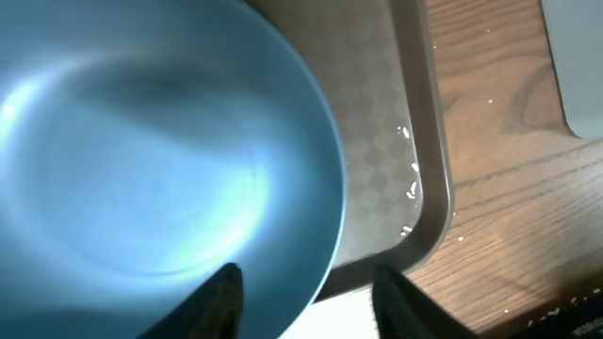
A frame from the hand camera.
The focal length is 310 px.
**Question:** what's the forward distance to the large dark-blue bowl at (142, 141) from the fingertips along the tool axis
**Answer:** 0.092 metres

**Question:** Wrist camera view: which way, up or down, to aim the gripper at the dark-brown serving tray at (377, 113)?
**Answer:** up

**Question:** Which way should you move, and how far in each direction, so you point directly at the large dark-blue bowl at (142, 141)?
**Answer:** 0.091 metres to the left and 0.010 metres up

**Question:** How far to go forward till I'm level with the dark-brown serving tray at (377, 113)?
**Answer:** 0.122 metres

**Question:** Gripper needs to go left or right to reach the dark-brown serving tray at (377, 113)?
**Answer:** right

